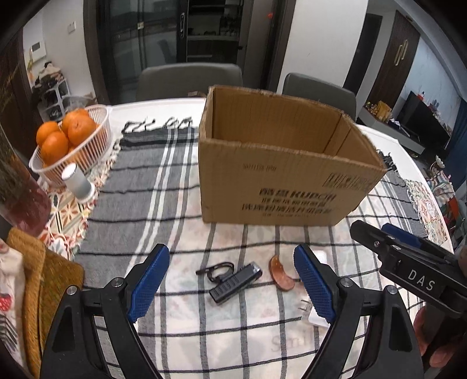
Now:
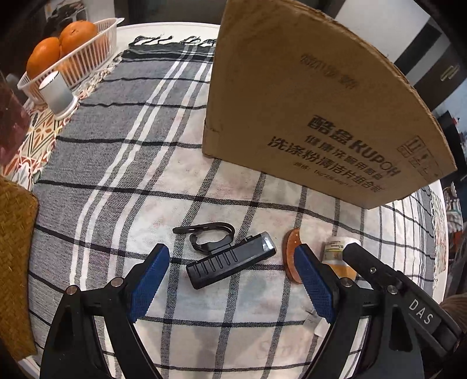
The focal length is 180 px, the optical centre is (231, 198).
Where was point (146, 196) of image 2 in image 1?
[172, 255]
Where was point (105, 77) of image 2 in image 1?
[113, 166]
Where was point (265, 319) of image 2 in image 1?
[270, 320]
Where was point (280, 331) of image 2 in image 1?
[285, 327]
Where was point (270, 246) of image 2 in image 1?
[257, 269]
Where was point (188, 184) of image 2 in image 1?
[198, 242]
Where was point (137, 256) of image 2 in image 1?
[174, 293]
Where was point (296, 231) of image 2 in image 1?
[275, 256]
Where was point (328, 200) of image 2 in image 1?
[298, 229]
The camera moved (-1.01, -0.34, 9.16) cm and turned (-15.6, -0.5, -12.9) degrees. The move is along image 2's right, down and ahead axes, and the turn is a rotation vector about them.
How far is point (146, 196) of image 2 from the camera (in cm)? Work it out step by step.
In image 1: (172, 255)
Lens distortion: too large to triangulate
Estimated depth ≈ 15.4 cm
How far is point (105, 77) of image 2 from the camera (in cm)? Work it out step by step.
In image 1: (113, 166)
Lens distortion: too large to triangulate
Estimated depth ≈ 19.0 cm
